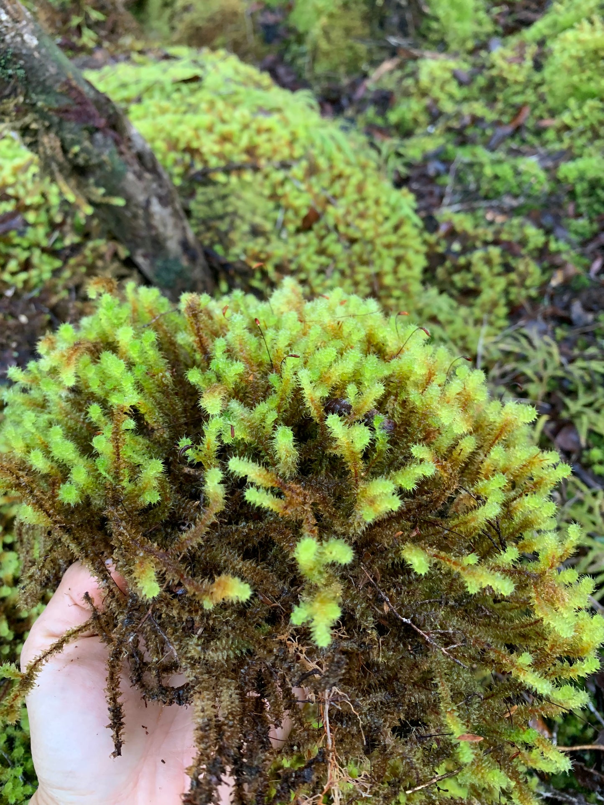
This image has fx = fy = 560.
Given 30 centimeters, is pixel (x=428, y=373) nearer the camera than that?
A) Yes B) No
A)

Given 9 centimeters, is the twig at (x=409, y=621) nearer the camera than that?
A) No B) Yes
A)

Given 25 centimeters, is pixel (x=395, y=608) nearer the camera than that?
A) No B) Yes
B)

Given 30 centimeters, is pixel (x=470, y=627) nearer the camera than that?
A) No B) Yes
B)

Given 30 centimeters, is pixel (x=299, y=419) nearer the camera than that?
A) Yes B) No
A)

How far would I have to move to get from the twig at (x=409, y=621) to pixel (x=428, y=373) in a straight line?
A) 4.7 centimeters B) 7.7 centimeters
B)

